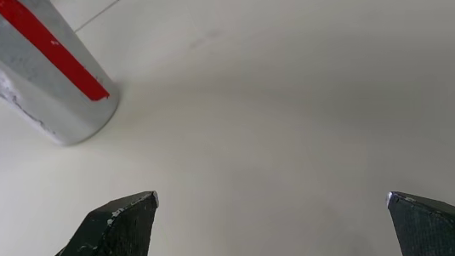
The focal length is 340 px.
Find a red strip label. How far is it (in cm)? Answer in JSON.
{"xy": [71, 72], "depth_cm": 17.3}
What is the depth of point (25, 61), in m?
0.156
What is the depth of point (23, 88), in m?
0.163
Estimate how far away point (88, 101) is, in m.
0.185
